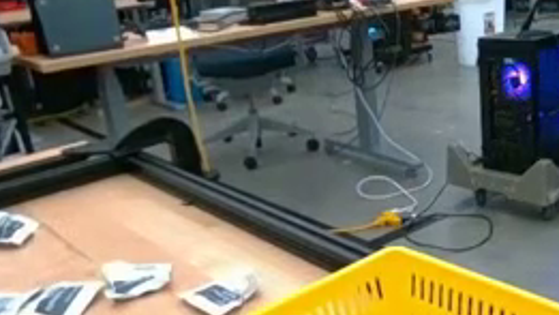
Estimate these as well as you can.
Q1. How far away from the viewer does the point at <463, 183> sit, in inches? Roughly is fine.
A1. 112 inches.

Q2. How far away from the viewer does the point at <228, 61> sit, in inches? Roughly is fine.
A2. 137 inches.

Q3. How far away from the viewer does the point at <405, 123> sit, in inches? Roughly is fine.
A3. 163 inches.

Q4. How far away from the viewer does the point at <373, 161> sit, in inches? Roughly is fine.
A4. 137 inches.

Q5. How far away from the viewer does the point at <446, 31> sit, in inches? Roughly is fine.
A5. 241 inches.

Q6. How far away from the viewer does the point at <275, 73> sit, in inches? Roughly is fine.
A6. 150 inches.

